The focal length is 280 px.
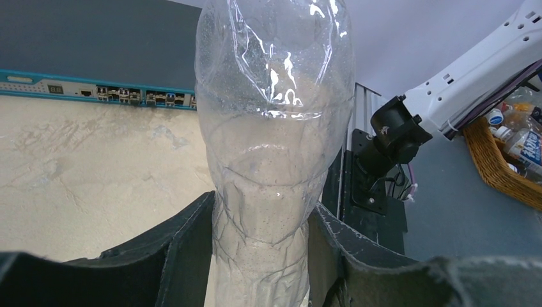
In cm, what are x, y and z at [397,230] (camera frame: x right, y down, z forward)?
(21.1, 13.0, 46.9)

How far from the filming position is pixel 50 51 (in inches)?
15.43

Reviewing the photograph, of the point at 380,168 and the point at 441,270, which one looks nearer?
the point at 441,270

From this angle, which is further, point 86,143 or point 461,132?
point 461,132

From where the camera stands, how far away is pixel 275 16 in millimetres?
78

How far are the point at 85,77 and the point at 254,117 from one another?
0.415 metres

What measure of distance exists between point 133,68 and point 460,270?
0.492m

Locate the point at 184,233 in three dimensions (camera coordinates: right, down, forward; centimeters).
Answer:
(-3.0, 2.6, 9.1)

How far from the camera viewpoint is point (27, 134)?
0.351 m

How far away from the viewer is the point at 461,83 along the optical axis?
14.83 inches

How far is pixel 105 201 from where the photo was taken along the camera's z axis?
33.5 centimetres

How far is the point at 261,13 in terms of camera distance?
0.077 meters

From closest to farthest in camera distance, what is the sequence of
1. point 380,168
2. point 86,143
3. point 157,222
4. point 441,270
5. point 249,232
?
1. point 441,270
2. point 249,232
3. point 157,222
4. point 86,143
5. point 380,168

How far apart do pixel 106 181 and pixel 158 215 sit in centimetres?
8.1

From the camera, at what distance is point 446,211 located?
0.552 meters

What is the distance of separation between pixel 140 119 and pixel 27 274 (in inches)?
17.20

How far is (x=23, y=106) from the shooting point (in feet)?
1.224
